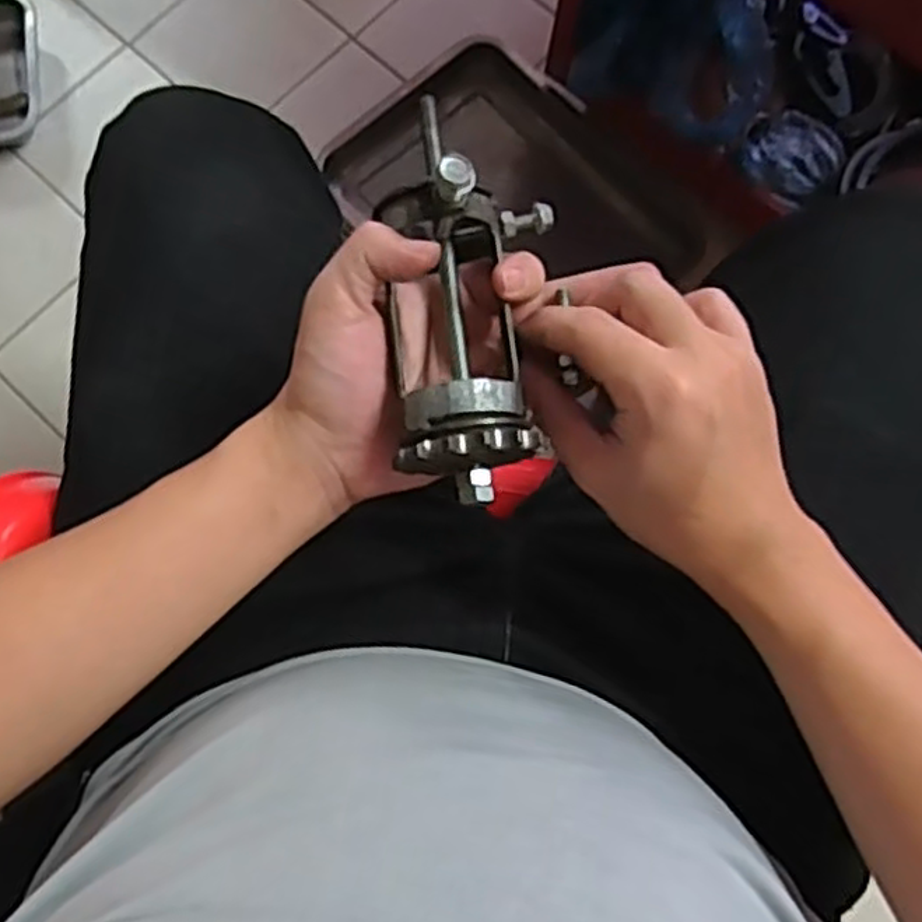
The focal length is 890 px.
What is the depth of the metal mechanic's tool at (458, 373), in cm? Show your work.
Edges: (430, 96), (428, 474)
Physical size across the view ≈ 14.0 cm
Size in pixels = √((430 − 428)² + (474 − 96)²) = 378 px
Distance from the camera = focal length × physical size / size in pixels = 890 × 14.0 / 378 = 33.0 cm
